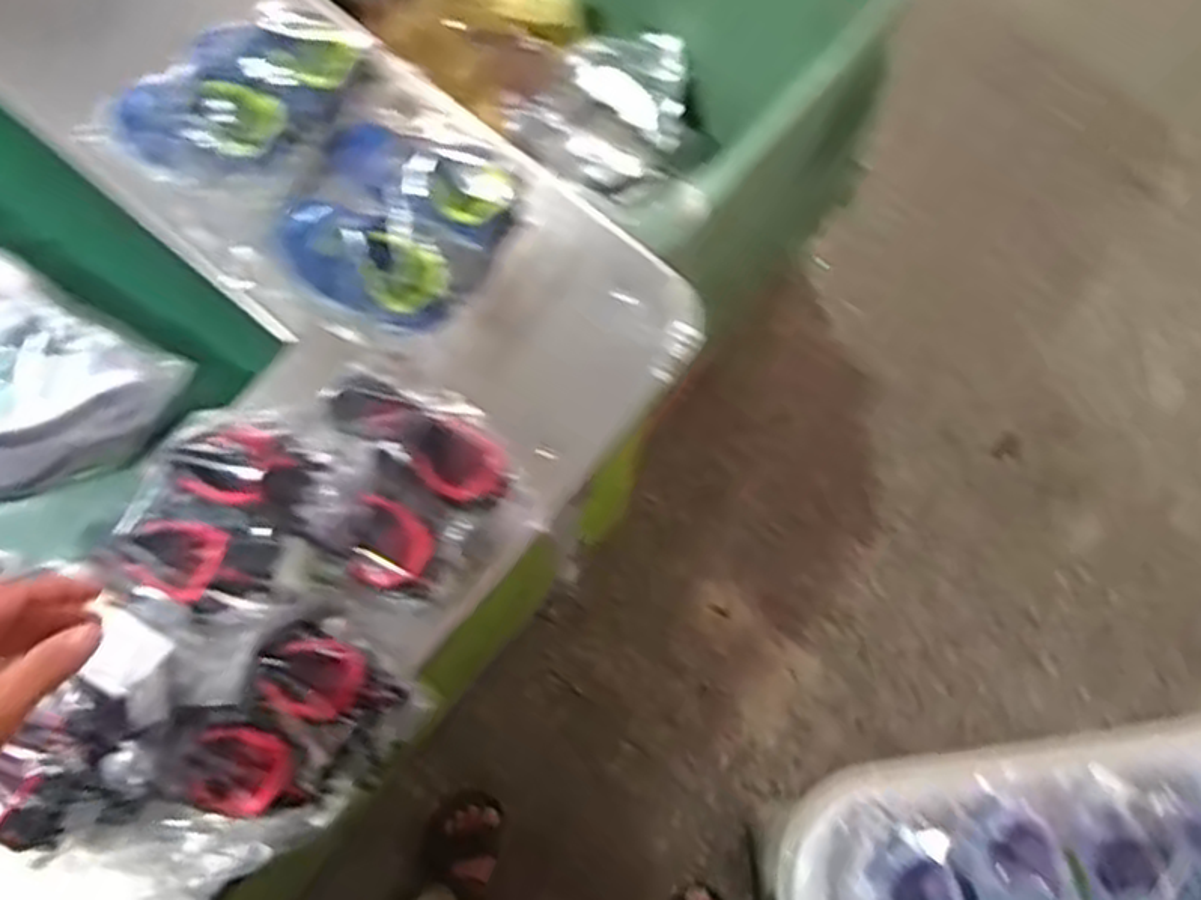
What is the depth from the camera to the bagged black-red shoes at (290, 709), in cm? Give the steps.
Edges: (172, 709), (426, 709)
True size across the line of sight ≈ 17.1 cm
Size in the image = 426 − 172 = 254 px
Focal length ≈ 1010 px
Depth = focal length × true size / size in the image = 1010 × 17.1 / 254 = 68.0 cm
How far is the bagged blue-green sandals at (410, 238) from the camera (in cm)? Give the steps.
Edges: (449, 125), (342, 311)
True size across the line of sight ≈ 16.7 cm
Size in the image = √((449 − 342)² + (311 − 125)²) = 215 px
Depth = focal length × true size / size in the image = 1010 × 16.7 / 215 = 78.5 cm
